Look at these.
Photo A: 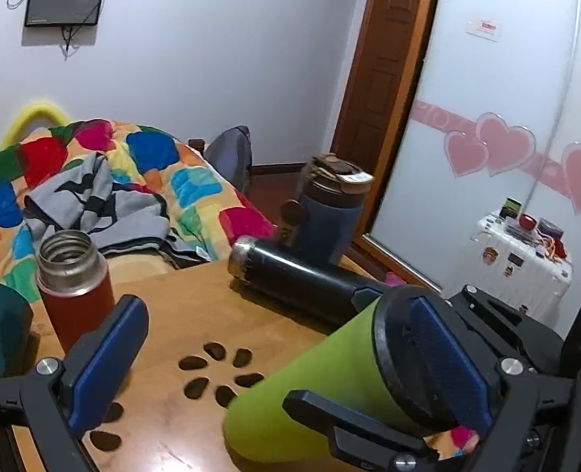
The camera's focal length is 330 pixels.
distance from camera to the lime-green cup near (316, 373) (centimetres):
13.4
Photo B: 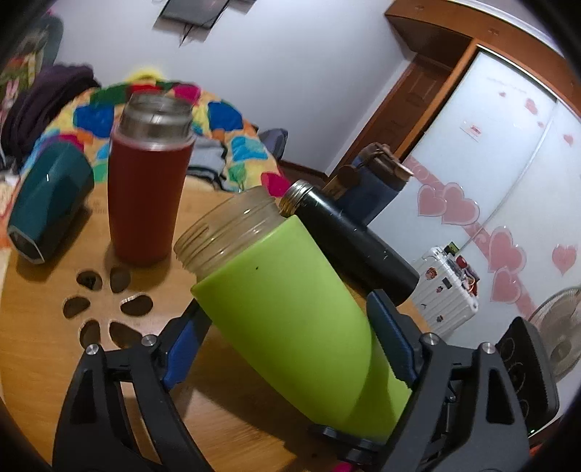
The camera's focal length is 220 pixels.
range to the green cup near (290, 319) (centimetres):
8.3
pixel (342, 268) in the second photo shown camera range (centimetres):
29.9
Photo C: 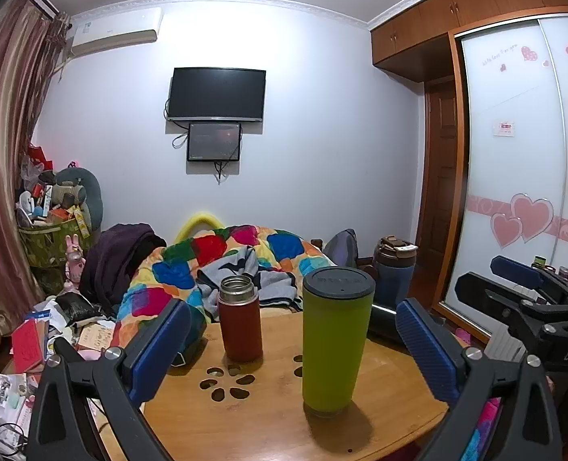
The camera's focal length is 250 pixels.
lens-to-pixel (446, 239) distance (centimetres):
208.5
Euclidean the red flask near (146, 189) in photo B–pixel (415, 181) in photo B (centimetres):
154.3
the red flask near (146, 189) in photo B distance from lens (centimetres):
11.5
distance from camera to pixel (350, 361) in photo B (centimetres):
8.7
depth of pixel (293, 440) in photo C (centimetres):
20.3
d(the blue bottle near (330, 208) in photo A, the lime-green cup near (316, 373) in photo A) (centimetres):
24.6
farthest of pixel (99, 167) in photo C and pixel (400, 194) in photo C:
pixel (400, 194) in photo C
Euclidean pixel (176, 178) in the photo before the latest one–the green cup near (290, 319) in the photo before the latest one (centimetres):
11.2
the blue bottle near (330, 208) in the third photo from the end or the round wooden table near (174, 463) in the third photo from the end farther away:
blue bottle
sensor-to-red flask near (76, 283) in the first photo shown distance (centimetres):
18.6
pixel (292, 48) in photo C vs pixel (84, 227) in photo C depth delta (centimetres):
36.3
